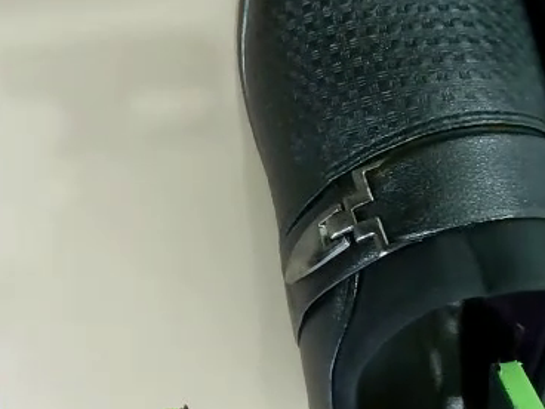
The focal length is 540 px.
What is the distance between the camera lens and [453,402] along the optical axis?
0.168 meters

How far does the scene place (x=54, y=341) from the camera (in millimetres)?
203

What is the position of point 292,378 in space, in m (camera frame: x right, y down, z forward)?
(0.009, 0.075, 0.225)

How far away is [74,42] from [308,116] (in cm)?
9.1

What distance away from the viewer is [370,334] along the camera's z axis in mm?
126

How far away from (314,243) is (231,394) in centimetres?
11.3

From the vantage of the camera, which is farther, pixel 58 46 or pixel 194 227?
pixel 194 227

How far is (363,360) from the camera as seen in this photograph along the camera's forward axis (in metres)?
0.130

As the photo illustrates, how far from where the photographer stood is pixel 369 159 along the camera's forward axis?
0.133m

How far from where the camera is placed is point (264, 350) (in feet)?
0.717

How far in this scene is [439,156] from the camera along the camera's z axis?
121mm

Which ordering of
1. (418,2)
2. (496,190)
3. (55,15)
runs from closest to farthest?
(496,190)
(418,2)
(55,15)

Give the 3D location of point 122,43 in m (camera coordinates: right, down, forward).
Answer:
(-0.052, -0.057, 0.179)

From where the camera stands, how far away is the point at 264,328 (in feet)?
0.707

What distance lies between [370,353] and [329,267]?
0.079 feet

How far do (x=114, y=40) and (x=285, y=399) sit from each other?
0.537 ft

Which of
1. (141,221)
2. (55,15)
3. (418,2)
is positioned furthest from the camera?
(141,221)

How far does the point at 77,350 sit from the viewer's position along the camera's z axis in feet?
0.674

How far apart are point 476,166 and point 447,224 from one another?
1.5 cm

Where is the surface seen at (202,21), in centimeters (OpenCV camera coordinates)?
(-2.4, -6.5, 18.1)

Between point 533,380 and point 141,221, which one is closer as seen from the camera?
point 533,380

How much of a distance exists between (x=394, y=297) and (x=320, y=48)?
0.070 m

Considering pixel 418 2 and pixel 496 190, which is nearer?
pixel 496 190
